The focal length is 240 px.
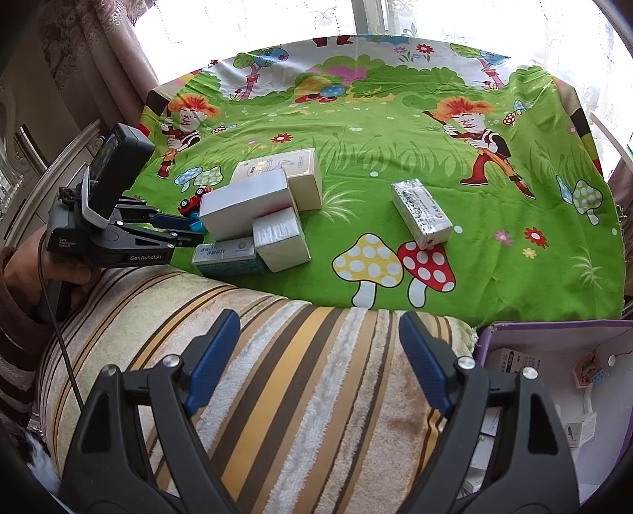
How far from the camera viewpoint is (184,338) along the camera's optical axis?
0.412 feet

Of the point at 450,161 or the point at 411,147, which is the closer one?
the point at 450,161

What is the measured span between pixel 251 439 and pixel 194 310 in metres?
0.099

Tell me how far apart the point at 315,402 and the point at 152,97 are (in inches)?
24.57

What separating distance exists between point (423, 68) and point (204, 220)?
545 millimetres

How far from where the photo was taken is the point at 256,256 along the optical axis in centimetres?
21.4

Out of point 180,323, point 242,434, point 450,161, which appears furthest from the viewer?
point 450,161

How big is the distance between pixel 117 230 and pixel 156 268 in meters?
0.067

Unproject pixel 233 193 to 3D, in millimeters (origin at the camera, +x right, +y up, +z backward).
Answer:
(-81, 50, -214)

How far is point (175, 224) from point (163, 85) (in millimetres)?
430

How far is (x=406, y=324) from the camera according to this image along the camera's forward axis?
0.107 m

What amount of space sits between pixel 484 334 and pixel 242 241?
0.232 metres

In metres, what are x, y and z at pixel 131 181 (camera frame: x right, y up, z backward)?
(-0.144, 0.049, -0.140)

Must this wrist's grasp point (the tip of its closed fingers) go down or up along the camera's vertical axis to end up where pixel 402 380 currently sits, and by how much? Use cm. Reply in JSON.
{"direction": "down", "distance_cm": 3.3}

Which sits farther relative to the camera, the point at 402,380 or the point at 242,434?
the point at 402,380

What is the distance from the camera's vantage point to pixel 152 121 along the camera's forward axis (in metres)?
0.394

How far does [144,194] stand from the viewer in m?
0.351

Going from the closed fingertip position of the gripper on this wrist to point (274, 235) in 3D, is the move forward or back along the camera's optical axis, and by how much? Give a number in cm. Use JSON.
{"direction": "forward", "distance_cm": 7.4}

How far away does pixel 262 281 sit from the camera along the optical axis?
23.0 cm

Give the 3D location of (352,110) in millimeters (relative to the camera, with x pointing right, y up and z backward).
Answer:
(62, 261, -416)

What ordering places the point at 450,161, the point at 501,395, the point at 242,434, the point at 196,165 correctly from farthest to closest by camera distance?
the point at 196,165 > the point at 450,161 > the point at 242,434 > the point at 501,395

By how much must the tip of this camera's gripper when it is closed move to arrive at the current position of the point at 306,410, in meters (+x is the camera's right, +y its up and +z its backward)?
(-0.007, -0.040, 0.035)

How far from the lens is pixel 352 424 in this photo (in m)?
0.089

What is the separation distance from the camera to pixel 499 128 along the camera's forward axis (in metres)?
0.304

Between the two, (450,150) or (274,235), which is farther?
(450,150)

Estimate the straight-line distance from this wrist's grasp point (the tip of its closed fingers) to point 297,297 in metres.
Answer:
0.090

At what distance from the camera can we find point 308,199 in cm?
25.9
